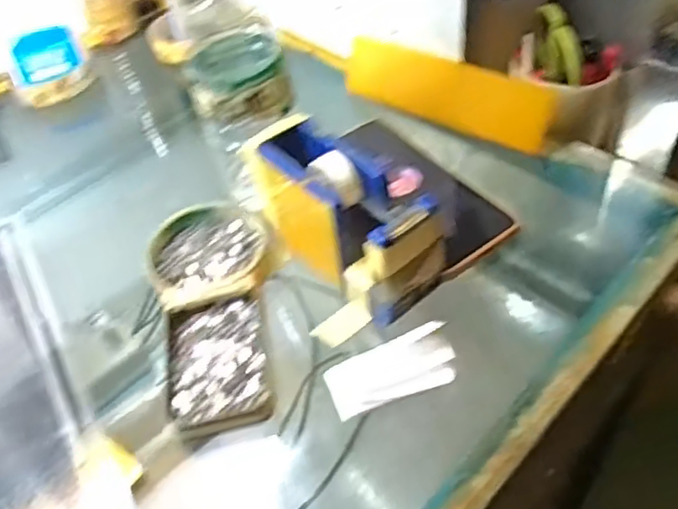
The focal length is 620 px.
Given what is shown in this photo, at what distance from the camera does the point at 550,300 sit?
0.58 m

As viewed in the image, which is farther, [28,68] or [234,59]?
[28,68]

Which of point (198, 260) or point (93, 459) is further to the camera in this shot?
point (198, 260)

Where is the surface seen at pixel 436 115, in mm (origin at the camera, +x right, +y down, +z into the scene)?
(83, -118, 523)

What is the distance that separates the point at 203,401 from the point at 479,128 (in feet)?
1.00

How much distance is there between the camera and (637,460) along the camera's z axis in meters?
1.08

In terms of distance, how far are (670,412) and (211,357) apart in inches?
38.65

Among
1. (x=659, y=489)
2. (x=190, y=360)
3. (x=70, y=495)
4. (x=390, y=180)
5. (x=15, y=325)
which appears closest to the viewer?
(x=70, y=495)

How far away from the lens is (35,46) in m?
0.60

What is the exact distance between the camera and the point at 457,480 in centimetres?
32.6

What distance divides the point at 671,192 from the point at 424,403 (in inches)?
9.99

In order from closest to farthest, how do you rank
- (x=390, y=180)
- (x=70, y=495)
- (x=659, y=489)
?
(x=70, y=495)
(x=390, y=180)
(x=659, y=489)

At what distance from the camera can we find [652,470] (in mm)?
1070

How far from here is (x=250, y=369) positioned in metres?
0.36

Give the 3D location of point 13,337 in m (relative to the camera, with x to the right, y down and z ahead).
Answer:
(-0.210, 0.053, 0.404)

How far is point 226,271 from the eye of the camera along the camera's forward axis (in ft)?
1.38

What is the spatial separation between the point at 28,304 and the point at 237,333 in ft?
0.51

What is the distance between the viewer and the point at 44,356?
39.2 cm

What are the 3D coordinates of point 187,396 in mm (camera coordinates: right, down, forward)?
(-87, 81, 357)

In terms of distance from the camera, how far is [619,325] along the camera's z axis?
37.1 centimetres

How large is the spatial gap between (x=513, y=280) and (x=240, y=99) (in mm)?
333

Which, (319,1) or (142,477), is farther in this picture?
(319,1)

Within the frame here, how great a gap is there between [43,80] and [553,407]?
55.6 centimetres
